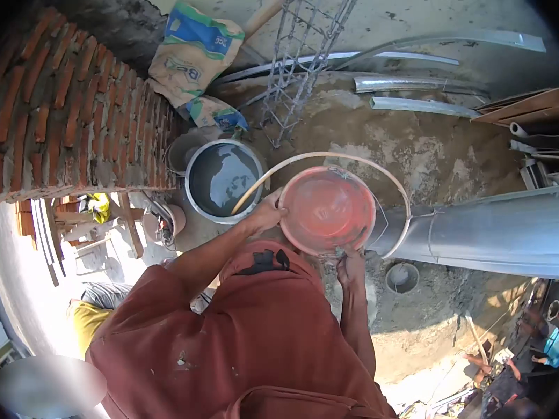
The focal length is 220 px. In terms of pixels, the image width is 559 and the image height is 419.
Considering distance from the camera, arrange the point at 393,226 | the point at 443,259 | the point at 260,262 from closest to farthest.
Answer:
the point at 260,262 → the point at 443,259 → the point at 393,226

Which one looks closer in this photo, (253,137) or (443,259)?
(443,259)

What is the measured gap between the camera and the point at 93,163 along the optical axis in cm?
48.3

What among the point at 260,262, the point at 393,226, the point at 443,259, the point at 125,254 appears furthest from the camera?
the point at 125,254

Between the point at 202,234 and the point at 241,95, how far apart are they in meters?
0.949

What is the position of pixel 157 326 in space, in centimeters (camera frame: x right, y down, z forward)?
(-10.3, 9.8, 14.1)

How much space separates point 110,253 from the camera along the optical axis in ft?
4.647

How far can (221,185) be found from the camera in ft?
3.510

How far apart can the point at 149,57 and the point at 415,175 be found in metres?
1.786

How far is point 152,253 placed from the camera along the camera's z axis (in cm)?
136.9

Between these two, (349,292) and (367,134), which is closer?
(349,292)

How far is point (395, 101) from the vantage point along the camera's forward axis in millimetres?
690

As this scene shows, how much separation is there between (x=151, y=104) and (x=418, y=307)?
2108mm

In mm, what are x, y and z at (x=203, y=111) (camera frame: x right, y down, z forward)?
(-415, -542, 1048)

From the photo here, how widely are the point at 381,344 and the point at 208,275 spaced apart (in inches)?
70.37

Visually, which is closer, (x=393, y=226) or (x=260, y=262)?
(x=260, y=262)

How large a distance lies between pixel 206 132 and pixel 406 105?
3.433 ft

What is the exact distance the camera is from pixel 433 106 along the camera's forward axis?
0.697 m

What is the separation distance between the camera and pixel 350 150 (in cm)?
128.9

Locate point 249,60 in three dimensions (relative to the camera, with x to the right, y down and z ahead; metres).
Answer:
(-0.161, -0.824, 0.972)

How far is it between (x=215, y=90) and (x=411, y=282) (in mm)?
1879

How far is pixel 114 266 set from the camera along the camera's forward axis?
1.422m

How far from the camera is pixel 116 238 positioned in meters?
1.383
